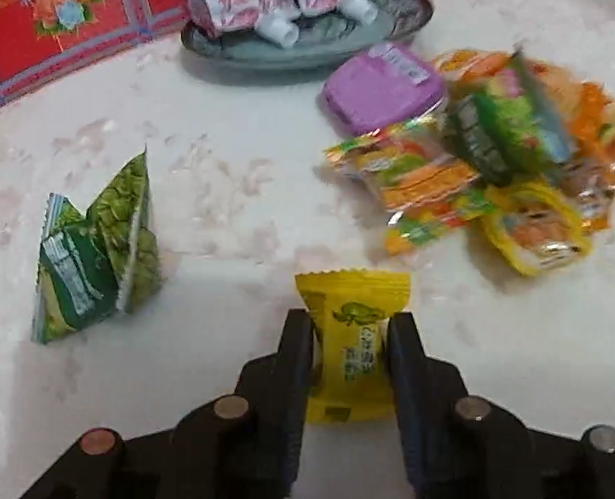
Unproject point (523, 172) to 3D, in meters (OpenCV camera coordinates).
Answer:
(0.075, -0.026, 0.137)

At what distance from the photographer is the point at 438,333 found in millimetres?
134

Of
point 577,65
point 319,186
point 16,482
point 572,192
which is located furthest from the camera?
point 577,65

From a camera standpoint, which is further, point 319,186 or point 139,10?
point 139,10

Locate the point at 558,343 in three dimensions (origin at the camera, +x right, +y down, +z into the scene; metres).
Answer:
(0.080, 0.032, 0.123)

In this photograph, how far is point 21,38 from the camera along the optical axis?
275 millimetres

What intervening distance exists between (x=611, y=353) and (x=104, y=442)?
144mm

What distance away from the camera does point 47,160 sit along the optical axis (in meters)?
0.23

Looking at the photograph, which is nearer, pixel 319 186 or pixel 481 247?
pixel 481 247

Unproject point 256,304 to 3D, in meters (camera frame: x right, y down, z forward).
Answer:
(-0.018, 0.019, 0.150)

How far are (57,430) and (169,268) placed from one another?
76mm

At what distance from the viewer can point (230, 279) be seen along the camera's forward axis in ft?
0.52

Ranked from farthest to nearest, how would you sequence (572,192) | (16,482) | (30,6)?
(30,6) → (572,192) → (16,482)

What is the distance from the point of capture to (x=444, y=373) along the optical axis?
91 mm

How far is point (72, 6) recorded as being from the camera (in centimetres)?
27.8

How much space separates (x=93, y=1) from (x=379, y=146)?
286 mm

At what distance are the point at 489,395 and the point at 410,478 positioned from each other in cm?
5.7

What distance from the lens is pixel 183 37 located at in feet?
0.86

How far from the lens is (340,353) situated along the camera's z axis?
0.11m

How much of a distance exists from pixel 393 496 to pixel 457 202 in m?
0.10

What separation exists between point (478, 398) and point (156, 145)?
0.20 metres

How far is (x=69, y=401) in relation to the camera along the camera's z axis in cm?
13.1

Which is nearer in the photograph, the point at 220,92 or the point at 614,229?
the point at 614,229
